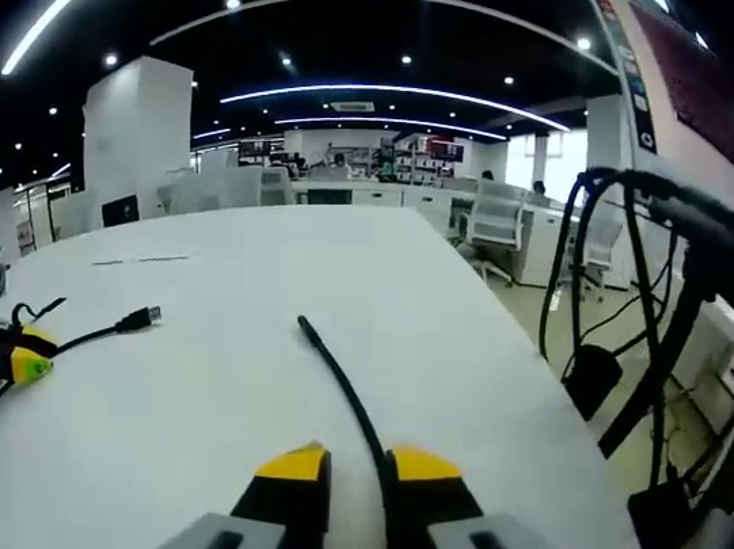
Tell me how far into the scene the slim narrow plug seen at (304, 327) sits, measured from the camera. Use a full sentence.
=> In this image, the depth of the slim narrow plug seen at (304, 327) is roughly 21.2 centimetres.
Which is closer: the point at (341, 527), the point at (155, 209)? Use a full sentence.
=> Depth-wise, of the point at (341, 527) and the point at (155, 209), the nearer is the point at (341, 527).
Give the depth of the point at (144, 427) relative to the camera. Use a full sentence.
=> Relative to the camera, the point at (144, 427) sits at a depth of 11.0 centimetres.
